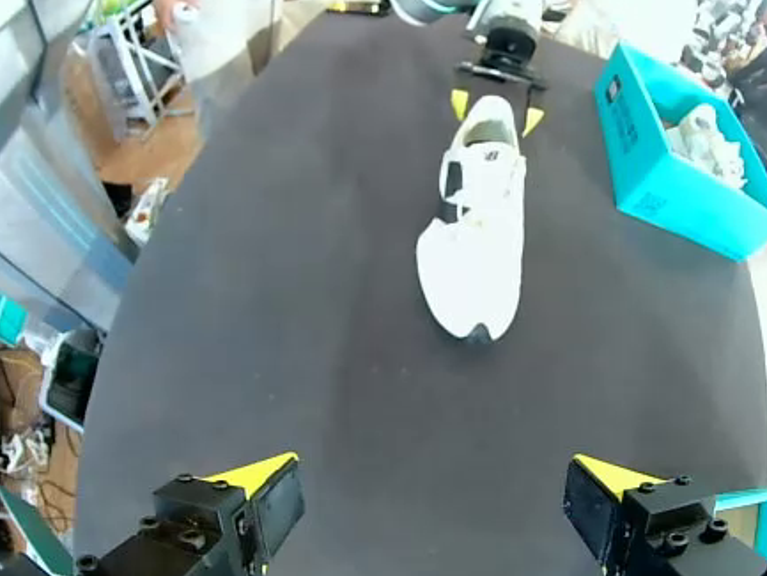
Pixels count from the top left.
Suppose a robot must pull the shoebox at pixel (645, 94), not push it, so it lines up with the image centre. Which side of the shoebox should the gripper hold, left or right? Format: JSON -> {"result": "left"}
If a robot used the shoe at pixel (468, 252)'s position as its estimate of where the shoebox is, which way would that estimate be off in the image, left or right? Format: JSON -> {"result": "left"}
